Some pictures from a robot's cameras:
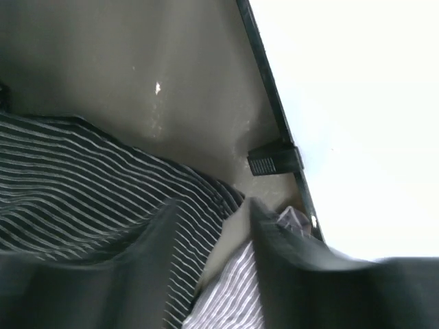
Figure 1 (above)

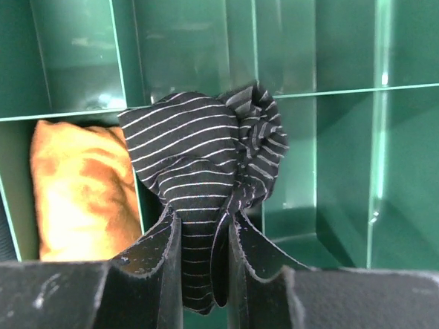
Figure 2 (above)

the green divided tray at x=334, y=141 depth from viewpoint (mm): 192
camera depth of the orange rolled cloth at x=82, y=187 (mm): 147
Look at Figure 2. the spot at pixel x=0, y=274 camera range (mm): 33
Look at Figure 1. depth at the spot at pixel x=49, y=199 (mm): 170
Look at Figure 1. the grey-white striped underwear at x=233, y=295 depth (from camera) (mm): 202
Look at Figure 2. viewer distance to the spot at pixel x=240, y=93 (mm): 126
